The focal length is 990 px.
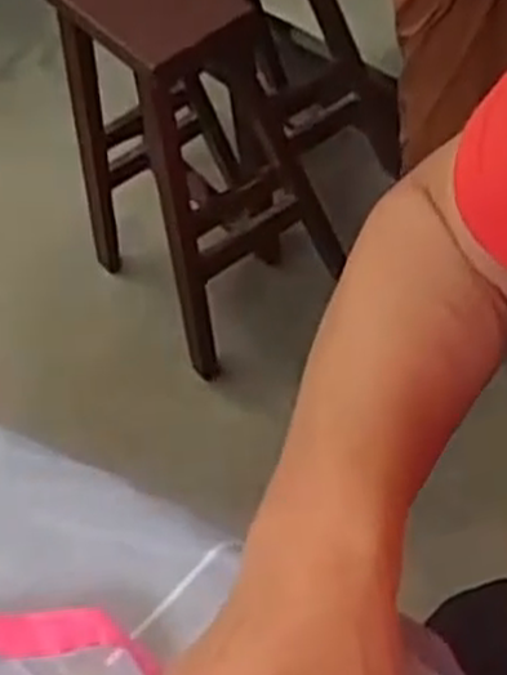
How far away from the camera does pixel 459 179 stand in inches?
13.73

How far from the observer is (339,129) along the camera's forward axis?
178.3 cm

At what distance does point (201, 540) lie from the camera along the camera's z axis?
15.75 inches

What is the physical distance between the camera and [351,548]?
302 mm

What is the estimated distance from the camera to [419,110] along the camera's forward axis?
49.45 inches

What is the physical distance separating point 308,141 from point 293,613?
5.022ft

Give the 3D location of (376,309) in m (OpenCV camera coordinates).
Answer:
(0.049, -0.011, 0.393)

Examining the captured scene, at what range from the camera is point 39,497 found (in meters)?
0.433

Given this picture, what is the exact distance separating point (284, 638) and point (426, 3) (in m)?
1.042

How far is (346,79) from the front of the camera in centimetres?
178.5

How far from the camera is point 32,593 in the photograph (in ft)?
1.302

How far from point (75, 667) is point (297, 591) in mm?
126

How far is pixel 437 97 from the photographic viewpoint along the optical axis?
1239 mm

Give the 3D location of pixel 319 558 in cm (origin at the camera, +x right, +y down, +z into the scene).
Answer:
(2.0, 6.8, 29.9)

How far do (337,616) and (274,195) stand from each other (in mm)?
1324

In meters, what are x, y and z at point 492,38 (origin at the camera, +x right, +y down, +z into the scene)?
(0.291, -0.361, 1.208)
